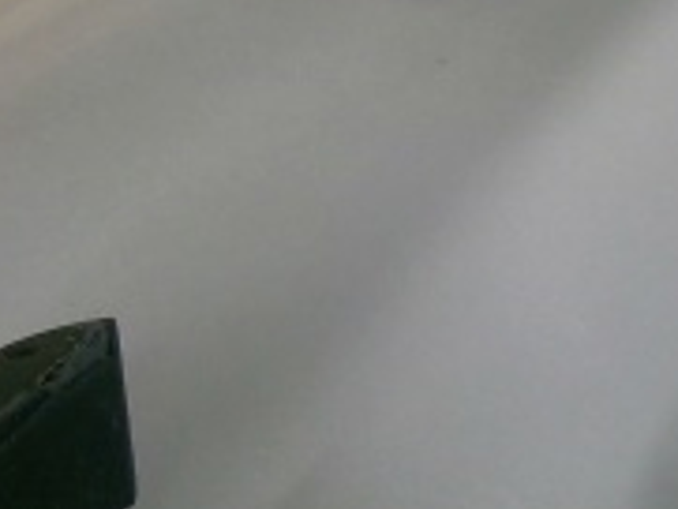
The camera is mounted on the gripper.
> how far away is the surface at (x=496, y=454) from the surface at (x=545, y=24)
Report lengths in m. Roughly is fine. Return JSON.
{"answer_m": 0.11}
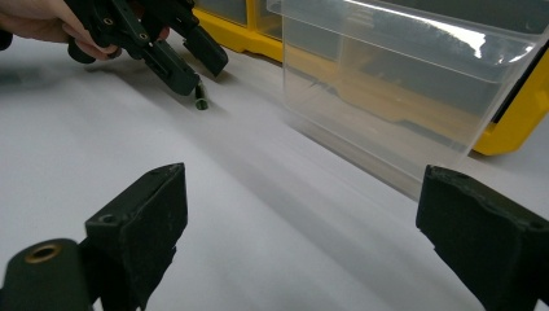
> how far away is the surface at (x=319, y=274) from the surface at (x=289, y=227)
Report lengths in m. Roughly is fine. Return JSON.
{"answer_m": 0.03}
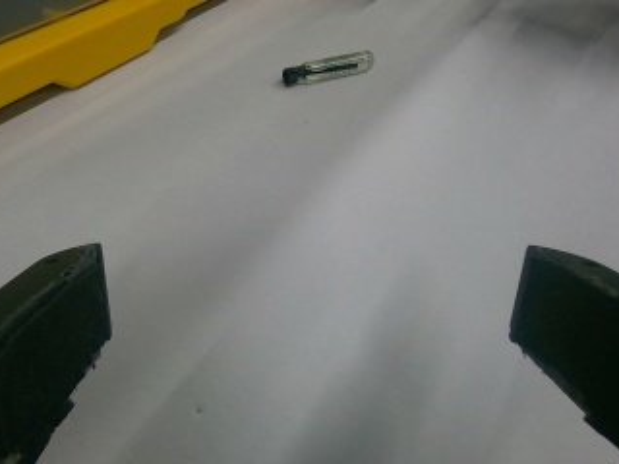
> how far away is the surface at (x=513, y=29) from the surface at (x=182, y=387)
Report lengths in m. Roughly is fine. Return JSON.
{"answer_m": 0.30}
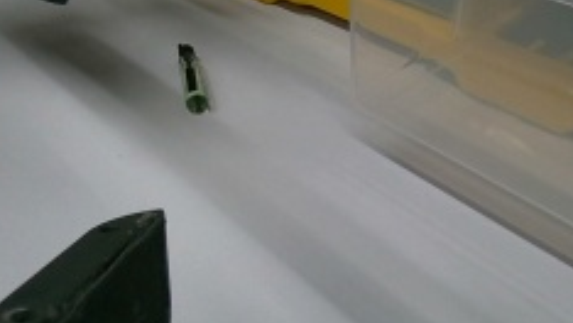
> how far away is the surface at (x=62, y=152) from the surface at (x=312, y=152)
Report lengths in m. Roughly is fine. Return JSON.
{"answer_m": 0.11}
